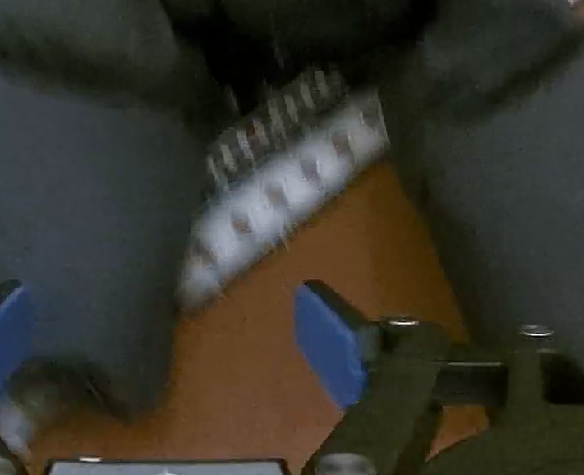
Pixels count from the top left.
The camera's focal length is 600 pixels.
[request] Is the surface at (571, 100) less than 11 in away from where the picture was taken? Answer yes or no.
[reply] Yes.
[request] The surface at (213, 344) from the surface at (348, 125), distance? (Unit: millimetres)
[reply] 120
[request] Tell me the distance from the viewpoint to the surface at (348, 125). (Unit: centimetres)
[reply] 29
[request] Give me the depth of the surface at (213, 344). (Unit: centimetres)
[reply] 25
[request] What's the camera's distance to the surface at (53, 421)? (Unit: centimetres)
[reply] 24
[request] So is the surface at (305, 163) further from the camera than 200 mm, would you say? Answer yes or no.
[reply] Yes.
